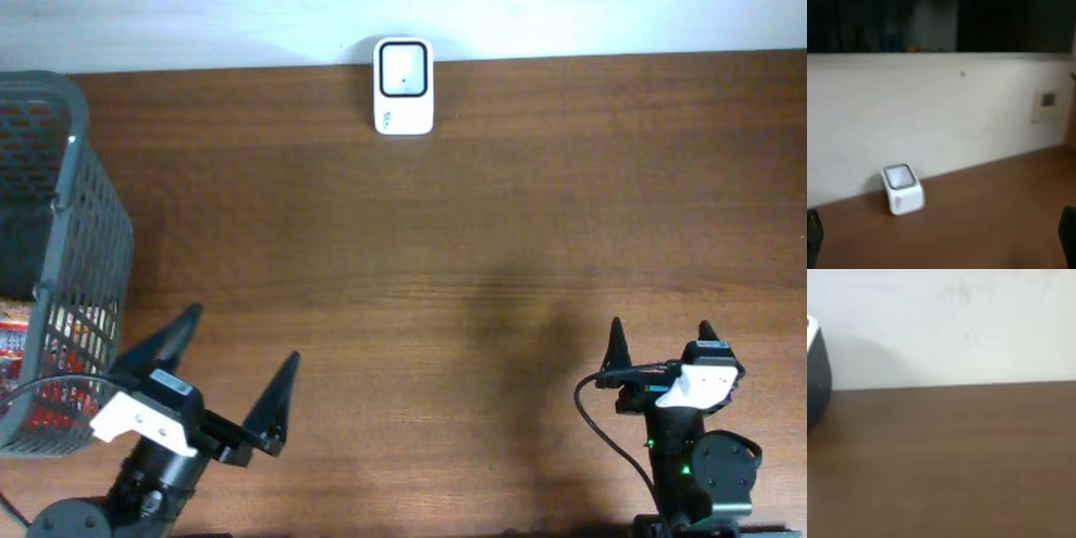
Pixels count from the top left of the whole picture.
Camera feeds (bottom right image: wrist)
**So how far away from us is the surface at (1065, 475) in this picture? Roughly is fine.**
~46 centimeters.

**If I drew a straight line from the surface at (1051, 394) to the surface at (910, 280), how long would it be? Roughly is fine.**
~18 centimeters.

**Can you tell how far the surface at (813, 331) is from the camera? Roughly is fine.**
~59 centimeters.

**Where along the depth axis is the surface at (910, 280), counting from the camera? Roughly is fine.**
~62 centimeters.

**is the surface at (1037, 477) behind the surface at (1051, 394) depth-wise**
Nope.

**Need depth of the surface at (901, 448) from the camera. Roughly is fine.**
~54 centimeters.

**The surface at (1065, 475) is how far from the surface at (813, 331)? Roughly is fine.**
~27 centimeters.

**How far does the surface at (901, 448) sit from the surface at (1037, 477)? Roughly is fine.**
~13 centimeters.

